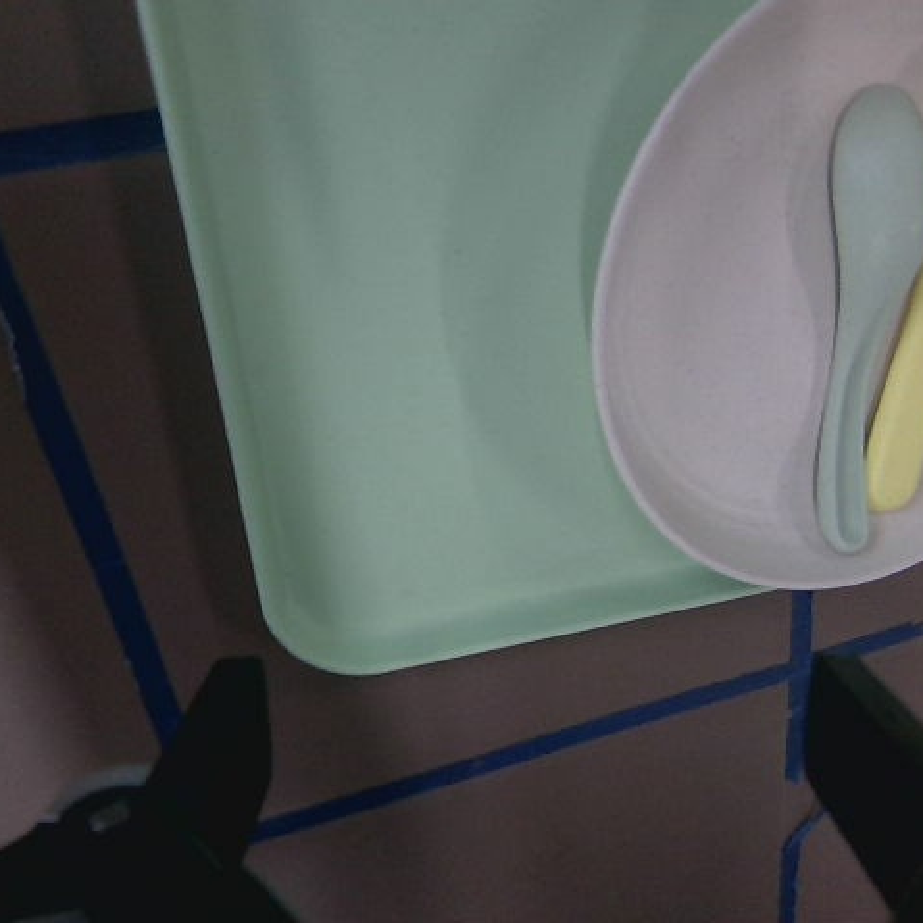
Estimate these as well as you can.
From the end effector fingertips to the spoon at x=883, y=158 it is 8 in.
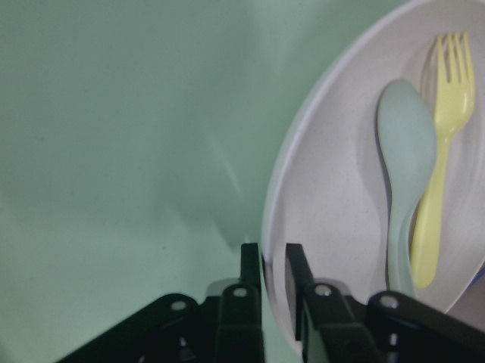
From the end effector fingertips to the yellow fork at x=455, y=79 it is 5 in.
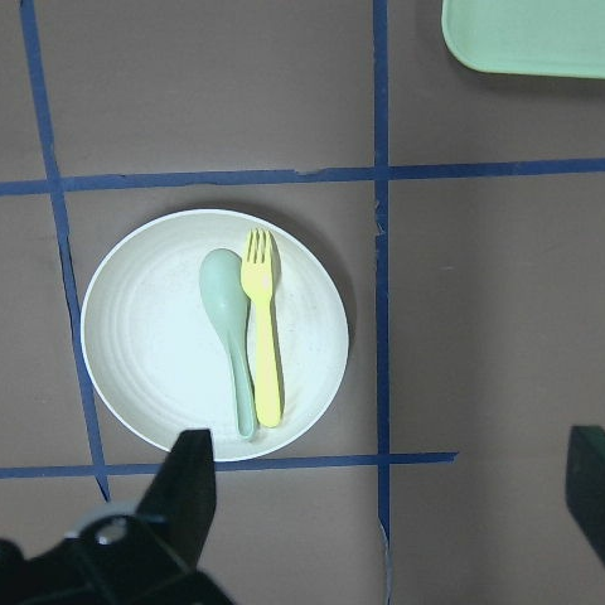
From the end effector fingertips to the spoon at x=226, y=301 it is 12 in.
